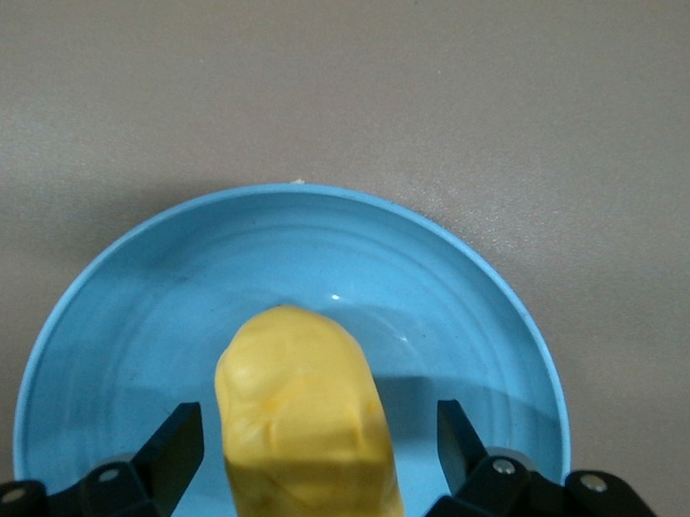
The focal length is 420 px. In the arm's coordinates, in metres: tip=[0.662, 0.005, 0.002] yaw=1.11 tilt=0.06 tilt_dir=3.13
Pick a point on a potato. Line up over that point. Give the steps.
Potato: pixel (302, 416)
Where the gripper would land: (320, 411)
Error right in the image ~ 0.000 m
Error up in the image ~ 0.021 m
Image right, in the arm's axes = (cos(yaw), sin(yaw)) = (cos(1.11), sin(1.11)) = (0.445, 0.896)
Image up, in the arm's axes = (-sin(yaw), cos(yaw)) = (-0.896, 0.445)
Move = error right * image right + error up * image up = 0.000 * (0.445, 0.896) + 0.021 * (-0.896, 0.445) = (-0.019, 0.009) m
New position = tip + move = (0.662, 0.005) + (-0.019, 0.009) = (0.643, 0.014) m
Distance to move = sqrt((-0.019)**2 + 0.009**2) = 0.021 m
Lined up before the move (within 0.02 m)? 0.021 >= 0.02, so no
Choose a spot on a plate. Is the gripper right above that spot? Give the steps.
Plate: pixel (161, 281)
Where the gripper would land: (320, 411)
Error right in the image ~ -0.057 m
Error up in the image ~ 0.053 m
Image right, in the arm's axes = (cos(yaw), sin(yaw)) = (cos(1.11), sin(1.11)) = (0.445, 0.896)
Image up, in the arm's axes = (-sin(yaw), cos(yaw)) = (-0.896, 0.445)
Move = error right * image right + error up * image up = -0.057 * (0.445, 0.896) + 0.053 * (-0.896, 0.445) = (-0.073, -0.027) m
New position = tip + move = (0.662, 0.005) + (-0.073, -0.027) = (0.589, -0.022) m
Distance to move = sqrt((-0.073)**2 + (-0.027)**2) = 0.078 m
Lined up (within 0.02 m)? 0.078 >= 0.02, so no
